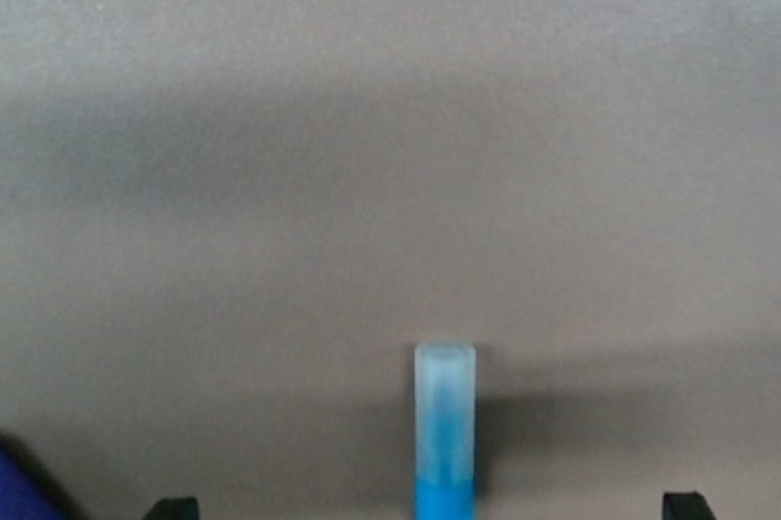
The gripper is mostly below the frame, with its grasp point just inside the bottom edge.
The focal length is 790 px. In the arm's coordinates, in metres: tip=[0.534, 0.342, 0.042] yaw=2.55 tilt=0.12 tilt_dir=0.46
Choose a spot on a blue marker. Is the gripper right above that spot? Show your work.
Blue marker: at (446, 367)
Spot straight below the gripper: (446, 439)
Gap right in the image: about 0.001 m
Gap up in the image: about 0.019 m
Image right, in the arm's axes = (cos(yaw), sin(yaw)) = (cos(2.55), sin(2.55)) = (-0.830, 0.558)
Image up, in the arm's axes = (-sin(yaw), cos(yaw)) = (-0.558, -0.830)
Move = gap right * image right + gap up * image up = 0.001 * (-0.830, 0.558) + 0.019 * (-0.558, -0.830) = (-0.011, -0.015) m
Goal = tip + move = (0.534, 0.342) + (-0.011, -0.015) = (0.523, 0.327) m
Distance to move = sqrt((-0.011)^2 + (-0.015)^2) = 0.019 m
Lined up (within 0.02 m)? 0.019 < 0.02, so yes
